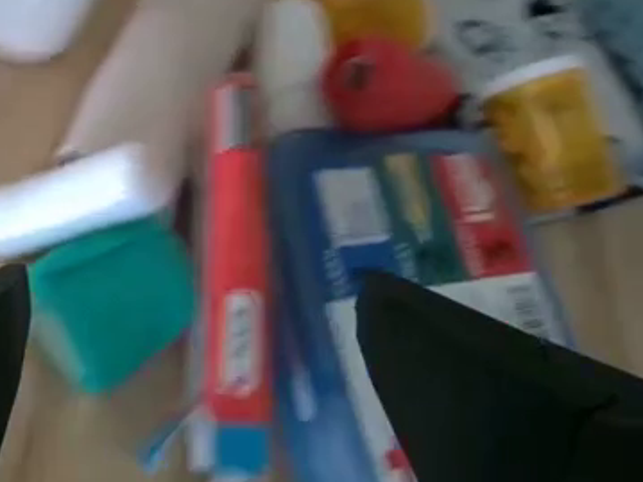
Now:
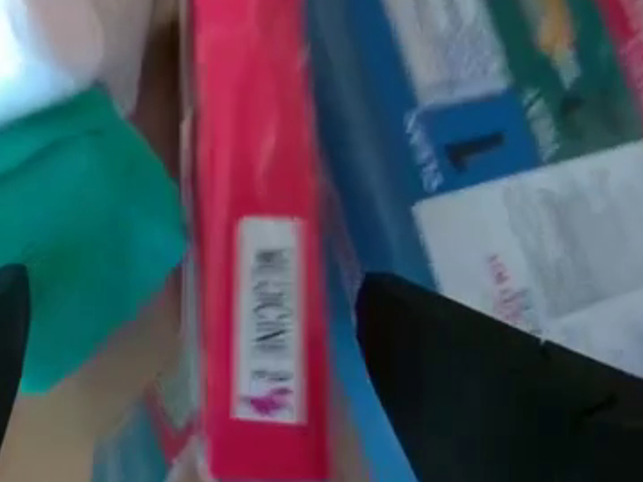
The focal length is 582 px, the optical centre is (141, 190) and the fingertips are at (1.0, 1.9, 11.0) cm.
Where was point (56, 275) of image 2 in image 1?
[120, 316]
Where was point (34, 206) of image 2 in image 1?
[115, 276]
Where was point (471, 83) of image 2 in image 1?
[367, 235]
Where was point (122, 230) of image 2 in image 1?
[161, 297]
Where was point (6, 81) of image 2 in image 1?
[111, 205]
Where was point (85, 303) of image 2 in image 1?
[135, 337]
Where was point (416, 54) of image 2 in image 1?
[335, 215]
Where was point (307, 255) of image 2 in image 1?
[265, 313]
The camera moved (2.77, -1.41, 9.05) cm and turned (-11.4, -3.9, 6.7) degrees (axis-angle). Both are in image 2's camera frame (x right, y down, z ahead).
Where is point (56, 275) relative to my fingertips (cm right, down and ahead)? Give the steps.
Match in image 1: (120, 316)
Lens distortion: small
With the camera's turn undone = (120, 316) rotated by (11.4, 3.9, -6.7) degrees = (168, 198)
Parallax in x = 168 - 56 = 112 px
Pixels from centre = 168 - 141 = 27 px
Depth = (focal length * move right - pixels from centre * move ahead) / parallax = (582 * 2.77 - 27 * 9.05) / 112 = (1612.14 - 244.35) / 112 = 1367.79 / 112 = 12.2 cm
Right of the camera = (x - centre x) * depth / focal length = (56 - 141) * 12.2 / 582 = -1.8 cm
Down from the camera = (y - centre y) * depth / focal length = (275 - 190) * 12.2 / 582 = 1.8 cm
From the fingertips = (right, down, depth) - fingertips = (-1.8, 1.8, 12.2) - (1.0, 1.9, 11.0) = (-2.8, -0.1, 1.2) cm
Between the fingers? maybe
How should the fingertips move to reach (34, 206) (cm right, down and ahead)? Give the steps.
Match in image 1: (115, 276)
Lens distortion: small
With the camera's turn undone = (115, 276) rotated by (11.4, 3.9, -6.7) degrees = (158, 160)
Parallax in x = 158 - 34 = 124 px
Pixels from centre = 158 - 141 = 17 px
Depth = (focal length * move right - pixels from centre * move ahead) / parallax = (582 * 2.77 - 17 * 9.05) / 124 = (1612.14 - 153.85) / 124 = 1458.29 / 124 = 11.8 cm
Right of the camera = (x - centre x) * depth / focal length = (34 - 141) * 11.8 / 582 = -2.2 cm
Down from the camera = (y - centre y) * depth / focal length = (206 - 190) * 11.8 / 582 = 0.3 cm
From the fingertips = (right, down, depth) - fingertips = (-2.2, 0.3, 11.8) - (1.0, 1.9, 11.0) = (-3.2, -1.6, 0.8) cm
Between the fingers? maybe
